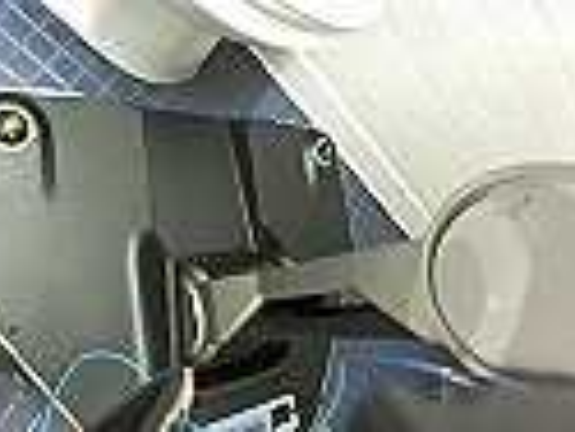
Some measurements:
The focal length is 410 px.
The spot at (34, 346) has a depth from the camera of 16.9 in.
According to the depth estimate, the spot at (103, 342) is 18.8 in from the camera.
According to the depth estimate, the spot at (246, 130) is 27.9 in from the camera.
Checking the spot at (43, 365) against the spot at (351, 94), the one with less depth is the spot at (43, 365).
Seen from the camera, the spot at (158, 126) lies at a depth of 25.6 in.
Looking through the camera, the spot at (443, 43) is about 35.9 in away.
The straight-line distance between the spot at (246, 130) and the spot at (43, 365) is 18.3 in.
